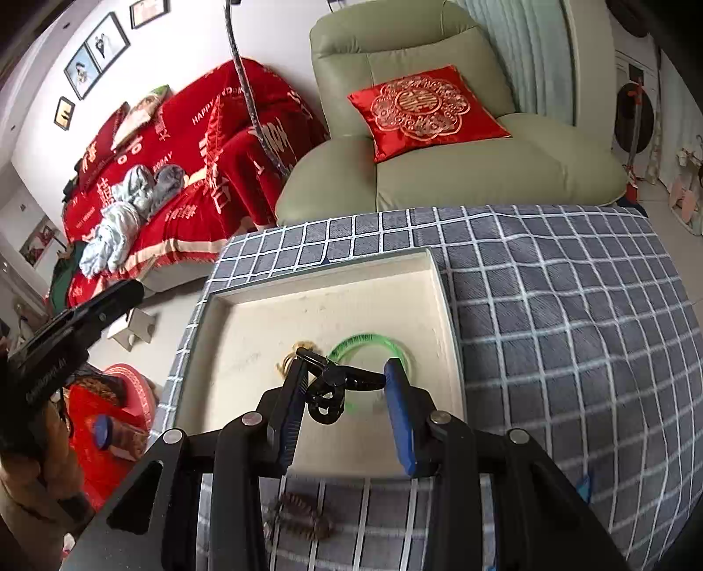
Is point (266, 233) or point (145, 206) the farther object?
point (145, 206)

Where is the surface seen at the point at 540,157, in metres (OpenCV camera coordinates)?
(0.488, -0.354, 0.471)

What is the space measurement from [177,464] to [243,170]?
0.837 m

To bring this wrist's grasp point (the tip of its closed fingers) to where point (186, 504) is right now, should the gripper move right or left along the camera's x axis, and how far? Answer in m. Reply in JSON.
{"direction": "left", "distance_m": 0.040}

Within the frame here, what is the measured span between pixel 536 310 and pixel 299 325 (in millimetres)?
255

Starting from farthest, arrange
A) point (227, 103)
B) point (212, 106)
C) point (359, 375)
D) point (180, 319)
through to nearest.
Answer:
point (180, 319), point (212, 106), point (227, 103), point (359, 375)

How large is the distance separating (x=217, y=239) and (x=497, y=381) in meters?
0.977

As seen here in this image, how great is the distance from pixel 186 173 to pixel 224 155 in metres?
0.794

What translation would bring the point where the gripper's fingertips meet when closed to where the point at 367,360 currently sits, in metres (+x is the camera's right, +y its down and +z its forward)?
(0.020, 0.021, 0.121)

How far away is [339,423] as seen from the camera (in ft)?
0.733

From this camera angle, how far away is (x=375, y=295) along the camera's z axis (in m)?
0.294

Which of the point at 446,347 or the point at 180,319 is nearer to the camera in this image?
the point at 446,347

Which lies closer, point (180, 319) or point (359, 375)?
point (359, 375)

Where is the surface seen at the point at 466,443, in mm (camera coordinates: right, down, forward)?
(32, 38, 59)

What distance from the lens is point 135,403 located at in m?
0.576

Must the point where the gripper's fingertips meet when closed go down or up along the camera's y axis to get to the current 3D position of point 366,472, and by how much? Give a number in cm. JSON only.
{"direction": "down", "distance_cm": 10.7}

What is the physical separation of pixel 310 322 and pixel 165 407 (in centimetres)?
24.3

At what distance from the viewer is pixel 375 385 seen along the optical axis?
12.1 centimetres

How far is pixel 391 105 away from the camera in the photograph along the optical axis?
0.659 meters

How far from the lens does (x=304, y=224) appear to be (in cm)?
41.2

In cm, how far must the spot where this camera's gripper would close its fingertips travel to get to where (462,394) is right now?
10.5

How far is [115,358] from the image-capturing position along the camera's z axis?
131.6cm

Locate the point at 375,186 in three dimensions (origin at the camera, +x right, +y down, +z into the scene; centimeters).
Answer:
(7.4, -27.0, 59.9)

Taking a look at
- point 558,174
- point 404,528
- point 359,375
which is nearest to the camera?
point 359,375

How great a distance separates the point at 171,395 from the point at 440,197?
23.57 inches

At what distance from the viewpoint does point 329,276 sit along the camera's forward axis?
30.8 centimetres

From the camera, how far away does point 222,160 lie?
68.2 cm
